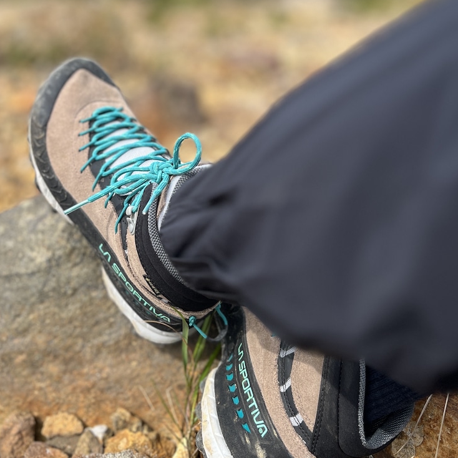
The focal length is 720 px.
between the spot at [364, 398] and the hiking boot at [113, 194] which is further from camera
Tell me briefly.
The hiking boot at [113, 194] is further.

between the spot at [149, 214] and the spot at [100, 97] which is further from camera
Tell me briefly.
The spot at [100, 97] is further.

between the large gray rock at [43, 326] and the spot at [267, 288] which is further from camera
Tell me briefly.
The large gray rock at [43, 326] is further.

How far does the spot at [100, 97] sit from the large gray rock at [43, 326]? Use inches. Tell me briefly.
Looks like 8.7 inches.

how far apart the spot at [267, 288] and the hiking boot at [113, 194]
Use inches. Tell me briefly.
That's roughly 9.1 inches.

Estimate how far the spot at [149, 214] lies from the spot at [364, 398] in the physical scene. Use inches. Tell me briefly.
About 7.9 inches, straight-line.

